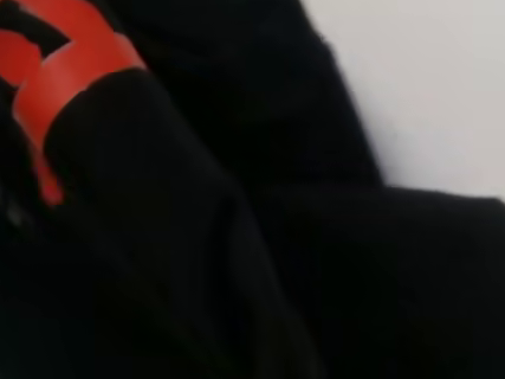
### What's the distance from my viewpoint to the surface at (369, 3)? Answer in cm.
24.2

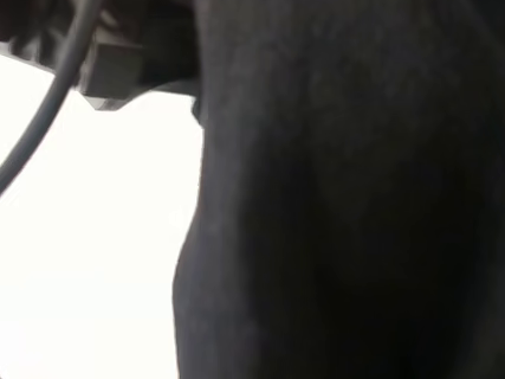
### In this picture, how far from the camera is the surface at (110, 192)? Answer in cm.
42.2

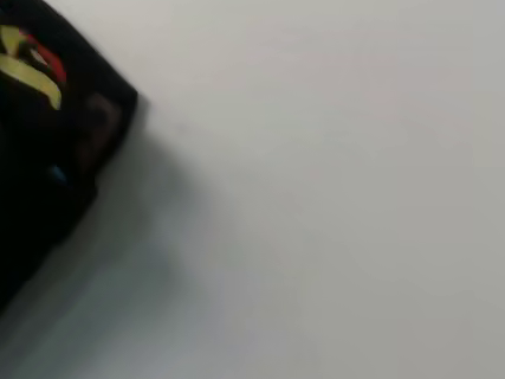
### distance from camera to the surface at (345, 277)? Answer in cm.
27.8

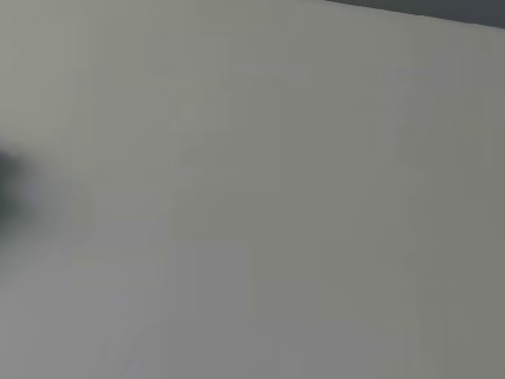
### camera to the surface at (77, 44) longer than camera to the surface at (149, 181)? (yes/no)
Yes

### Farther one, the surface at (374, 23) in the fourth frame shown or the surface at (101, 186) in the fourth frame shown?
surface at (374, 23) in the fourth frame shown

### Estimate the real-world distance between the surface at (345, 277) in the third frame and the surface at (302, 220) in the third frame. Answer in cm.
2.9

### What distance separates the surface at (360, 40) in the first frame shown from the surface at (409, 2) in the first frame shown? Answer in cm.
2.0

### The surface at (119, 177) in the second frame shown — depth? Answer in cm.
41.3

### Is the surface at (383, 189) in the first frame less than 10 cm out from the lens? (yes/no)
No

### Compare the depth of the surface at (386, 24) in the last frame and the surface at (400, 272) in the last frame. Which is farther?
surface at (386, 24) in the last frame

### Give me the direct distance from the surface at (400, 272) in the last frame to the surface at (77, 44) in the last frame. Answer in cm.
33.8

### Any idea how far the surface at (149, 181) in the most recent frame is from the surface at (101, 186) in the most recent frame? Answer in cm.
3.3

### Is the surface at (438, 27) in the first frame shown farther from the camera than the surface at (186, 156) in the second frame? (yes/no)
No

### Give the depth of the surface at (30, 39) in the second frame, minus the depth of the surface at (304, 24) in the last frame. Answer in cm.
-36.9

